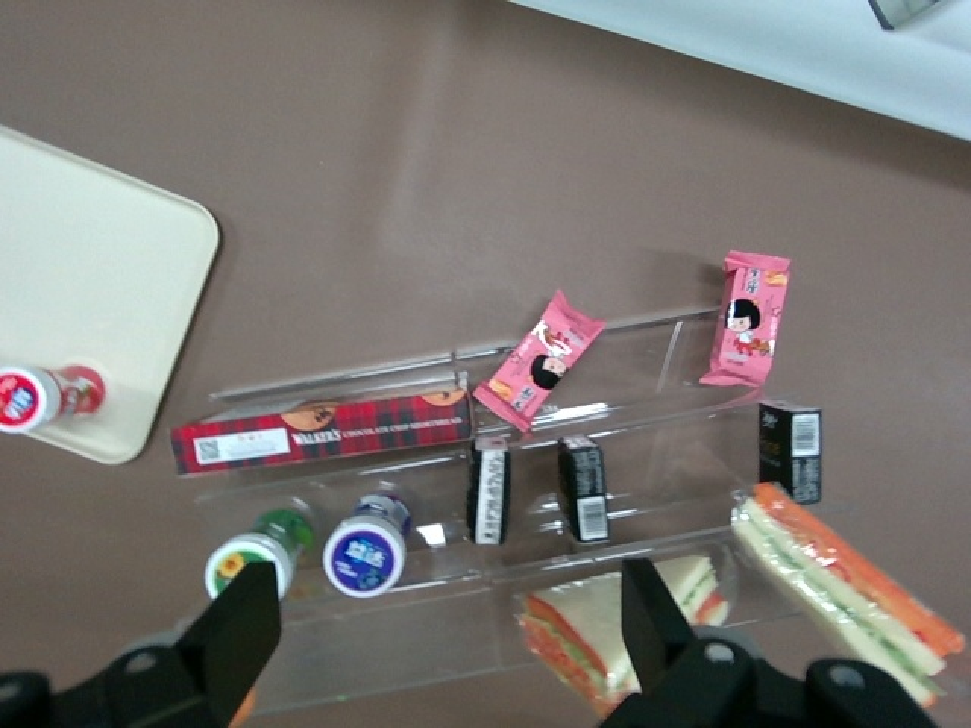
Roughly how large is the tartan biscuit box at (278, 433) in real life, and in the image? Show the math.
Real size ≈ 23.7 cm
Endpoints: (172, 446), (469, 412)
Size in pixels = √((469 − 172)² + (446 − 412)²) = 299 px
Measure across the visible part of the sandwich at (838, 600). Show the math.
Real size ≈ 5.5 cm
Endpoints: (818, 626), (870, 561)
Size in pixels = √((870 − 818)² + (626 − 561)²) = 83 px
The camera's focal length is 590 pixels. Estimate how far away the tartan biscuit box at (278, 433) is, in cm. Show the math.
Distance = focal length × real size ÷ size in pixels = 590 × 23.7 ÷ 299 = 46.8 cm
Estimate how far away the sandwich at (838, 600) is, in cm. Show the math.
Distance = focal length × real size ÷ size in pixels = 590 × 5.5 ÷ 83 = 39.1 cm
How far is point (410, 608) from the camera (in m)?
0.578
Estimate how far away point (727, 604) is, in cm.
43.5
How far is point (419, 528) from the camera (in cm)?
57.4
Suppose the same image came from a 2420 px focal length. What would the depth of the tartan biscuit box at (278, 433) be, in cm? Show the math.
Distance = focal length × real size ÷ size in pixels = 2420 × 23.7 ÷ 299 = 191.8 cm
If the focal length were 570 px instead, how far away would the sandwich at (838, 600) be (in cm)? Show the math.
Distance = focal length × real size ÷ size in pixels = 570 × 5.5 ÷ 83 = 37.8 cm
